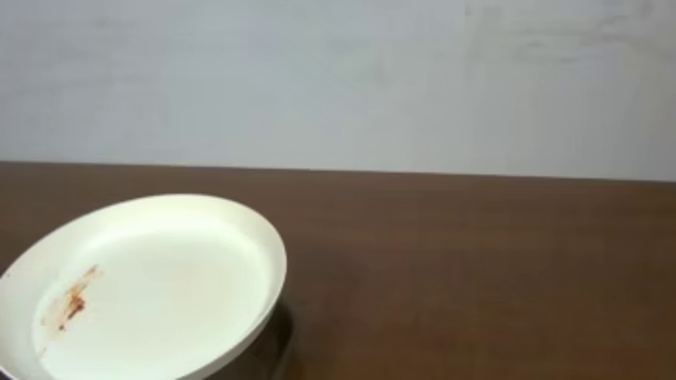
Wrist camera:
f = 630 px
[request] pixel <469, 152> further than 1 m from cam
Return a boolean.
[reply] false
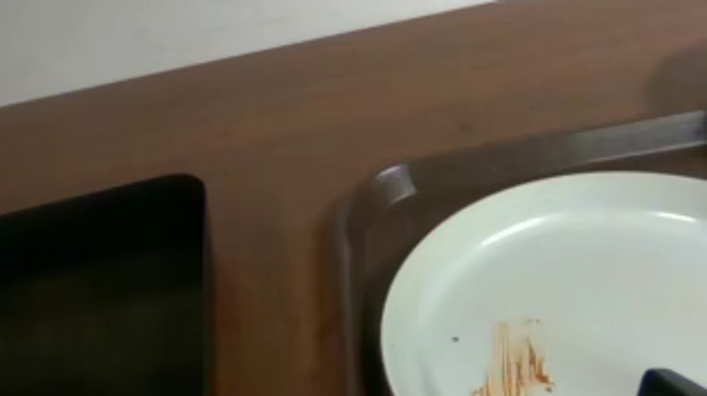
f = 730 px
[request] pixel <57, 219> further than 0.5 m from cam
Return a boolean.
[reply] false
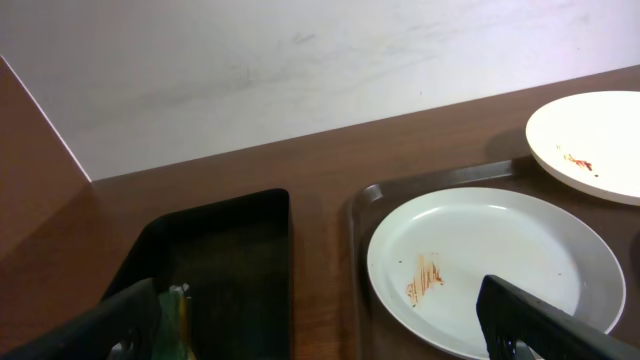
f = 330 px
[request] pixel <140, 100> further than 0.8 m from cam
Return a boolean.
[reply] false
